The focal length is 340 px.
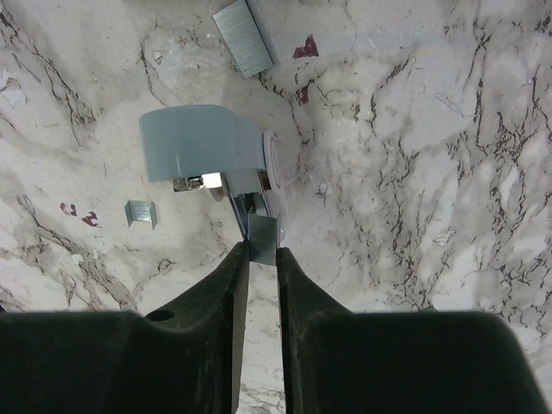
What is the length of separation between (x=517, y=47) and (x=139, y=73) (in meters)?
0.141

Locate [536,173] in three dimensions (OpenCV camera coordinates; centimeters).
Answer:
(11.5, -1.6, 15.0)

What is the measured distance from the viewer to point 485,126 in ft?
0.453

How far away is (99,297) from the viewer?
214 mm

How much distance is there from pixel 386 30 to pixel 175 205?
0.120 metres

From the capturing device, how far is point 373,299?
0.670 feet

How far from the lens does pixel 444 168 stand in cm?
15.0

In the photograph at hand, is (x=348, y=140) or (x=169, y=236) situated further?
(x=169, y=236)

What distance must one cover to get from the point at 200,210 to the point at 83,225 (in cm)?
6.6

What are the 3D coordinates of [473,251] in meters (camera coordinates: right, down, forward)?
(0.103, 0.022, 0.178)

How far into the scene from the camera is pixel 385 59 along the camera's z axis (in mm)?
125

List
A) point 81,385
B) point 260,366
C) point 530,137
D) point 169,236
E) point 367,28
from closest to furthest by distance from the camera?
point 81,385 < point 367,28 < point 530,137 < point 169,236 < point 260,366

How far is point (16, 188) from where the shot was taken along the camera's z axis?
0.166 m

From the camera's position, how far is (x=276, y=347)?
0.239m

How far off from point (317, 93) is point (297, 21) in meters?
0.027

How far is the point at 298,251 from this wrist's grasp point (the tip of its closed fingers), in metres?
0.038

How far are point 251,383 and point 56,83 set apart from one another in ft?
0.799

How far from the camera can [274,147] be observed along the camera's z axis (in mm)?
141

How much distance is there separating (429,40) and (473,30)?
0.015 metres

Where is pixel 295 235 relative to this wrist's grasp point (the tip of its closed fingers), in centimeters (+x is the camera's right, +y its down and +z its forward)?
(1.5, -0.6, 2.8)

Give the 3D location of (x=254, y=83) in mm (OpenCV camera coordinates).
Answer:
(-9, -49, 132)

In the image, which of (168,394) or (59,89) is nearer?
(168,394)

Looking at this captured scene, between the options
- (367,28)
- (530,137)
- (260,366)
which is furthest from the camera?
(260,366)

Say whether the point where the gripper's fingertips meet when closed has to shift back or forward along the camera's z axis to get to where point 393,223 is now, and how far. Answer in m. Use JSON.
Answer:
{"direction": "forward", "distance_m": 0.021}

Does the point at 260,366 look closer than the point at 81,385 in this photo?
No

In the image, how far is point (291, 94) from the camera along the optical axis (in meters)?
0.134

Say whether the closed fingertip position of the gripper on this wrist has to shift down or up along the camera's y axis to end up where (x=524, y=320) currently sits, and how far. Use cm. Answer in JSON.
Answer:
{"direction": "down", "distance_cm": 5.0}
